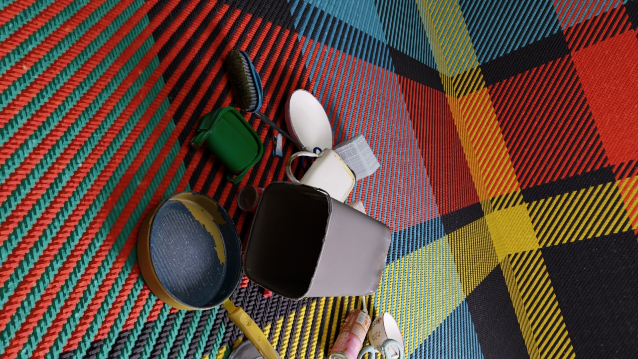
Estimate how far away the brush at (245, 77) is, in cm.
101.5
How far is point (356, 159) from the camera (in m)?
1.268
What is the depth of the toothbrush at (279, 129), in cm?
106.9
